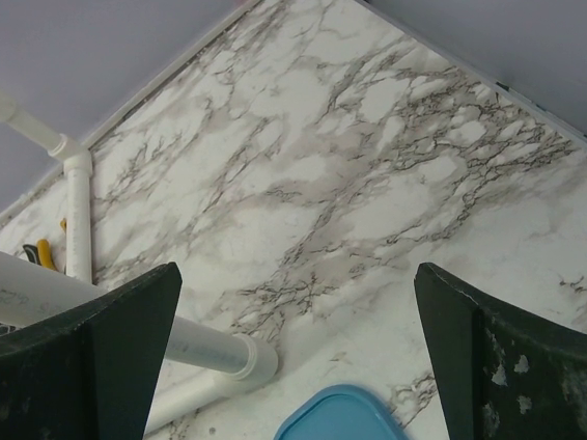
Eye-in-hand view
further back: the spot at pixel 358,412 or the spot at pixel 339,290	spot at pixel 339,290
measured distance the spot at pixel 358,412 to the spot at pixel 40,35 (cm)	56
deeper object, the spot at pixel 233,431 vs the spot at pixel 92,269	spot at pixel 92,269
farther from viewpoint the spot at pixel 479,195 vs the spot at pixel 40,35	spot at pixel 40,35
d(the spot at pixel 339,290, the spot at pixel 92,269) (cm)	31
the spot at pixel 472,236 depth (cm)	31
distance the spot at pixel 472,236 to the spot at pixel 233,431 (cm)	25
